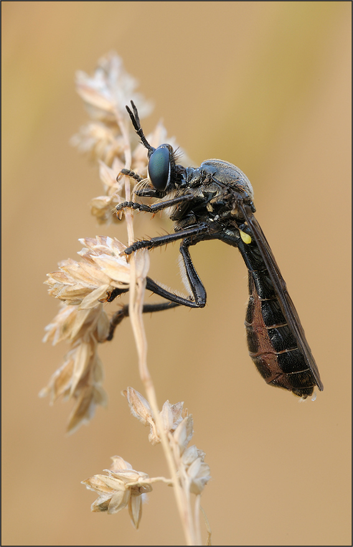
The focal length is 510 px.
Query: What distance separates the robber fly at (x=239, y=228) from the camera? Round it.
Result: 0.03 m
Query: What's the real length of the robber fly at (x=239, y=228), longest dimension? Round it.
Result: 0.02 m
